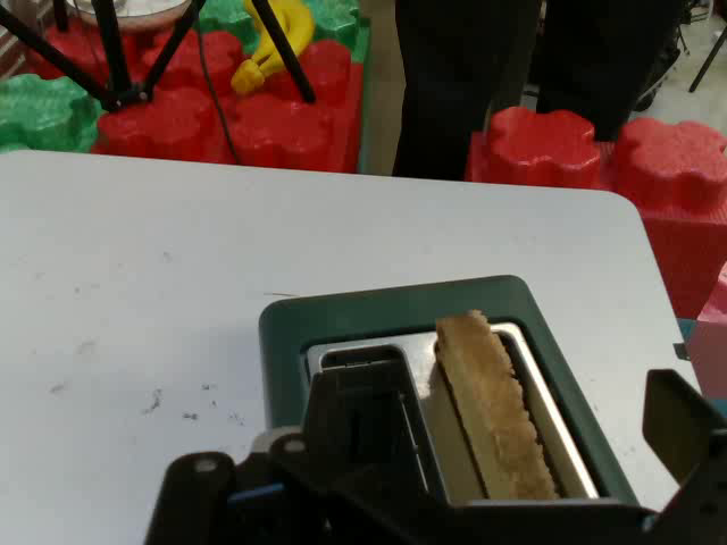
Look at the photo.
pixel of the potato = No potato visible.
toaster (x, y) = (342,324)
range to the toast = 0.22 m.
